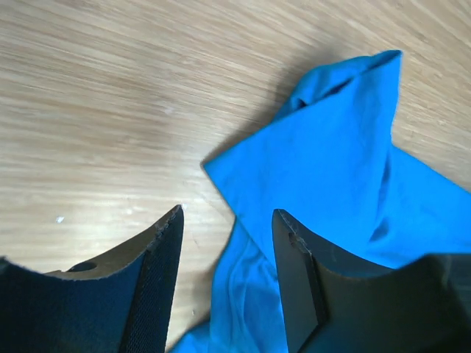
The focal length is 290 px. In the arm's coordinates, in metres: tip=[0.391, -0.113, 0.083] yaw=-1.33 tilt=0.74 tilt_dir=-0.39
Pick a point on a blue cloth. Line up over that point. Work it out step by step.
Blue cloth: at (326, 163)
Where the gripper would land: (183, 177)
Offset right in the image ≈ 0.113 m
Offset up in the image ≈ 0.002 m
Image right, in the arm's axes = (cos(yaw), sin(yaw)) = (cos(-1.33), sin(-1.33)) = (0.238, -0.971)
Image up, in the arm's axes = (-sin(yaw), cos(yaw)) = (0.971, 0.238)
Move = offset right × image right + offset up × image up = 0.113 × (0.238, -0.971) + 0.002 × (0.971, 0.238) = (0.029, -0.109) m
Target = tip + move = (0.391, -0.113) + (0.029, -0.109) = (0.420, -0.222) m
Length of the move = √(0.029² + (-0.109)²) = 0.113 m
Already lined up (within 0.02 m)? 0.113 ≥ 0.02, so no
